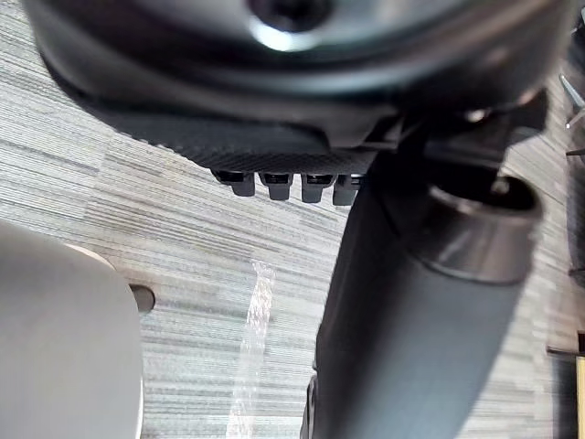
Between the surface at (530, 145) and the surface at (372, 123), the one more in the foreground is the surface at (372, 123).
The surface at (159, 250) appears at a camera distance of 529 mm.
The surface at (159, 250) and the surface at (386, 47) are 569 mm apart.
Comparing the surface at (332, 296) with the surface at (260, 281), the nearer to the camera is the surface at (332, 296).
The surface at (197, 323) lies at roughly 547 mm from the camera.
The camera is separated from the surface at (386, 47) by 45 mm.
The segment joining the surface at (530, 145) and the surface at (372, 123) has a length of 1738 mm.
